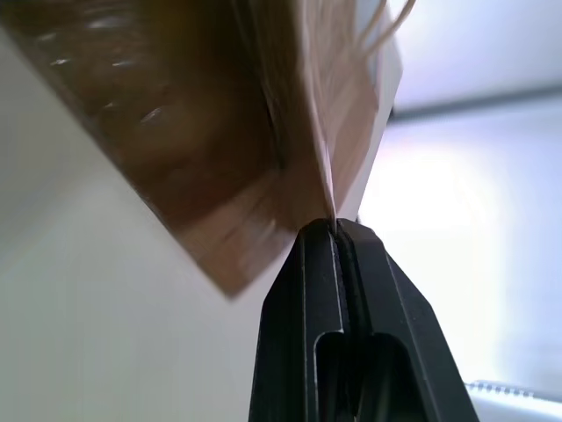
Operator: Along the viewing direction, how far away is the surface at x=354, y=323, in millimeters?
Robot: I'd estimate 61 millimeters.
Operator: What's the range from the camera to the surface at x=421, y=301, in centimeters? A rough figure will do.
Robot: About 6 centimeters.
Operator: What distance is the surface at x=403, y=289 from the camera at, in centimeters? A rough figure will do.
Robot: 6 centimeters or so.
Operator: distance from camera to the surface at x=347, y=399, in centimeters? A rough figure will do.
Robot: 6 centimeters from the camera.
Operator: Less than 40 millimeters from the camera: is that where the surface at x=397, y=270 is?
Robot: No.
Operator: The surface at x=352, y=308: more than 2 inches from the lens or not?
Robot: Yes.
